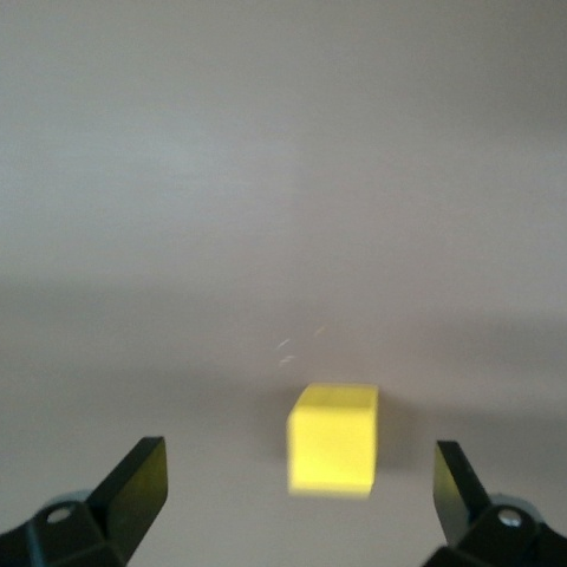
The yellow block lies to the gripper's right.
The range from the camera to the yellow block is 267 mm.
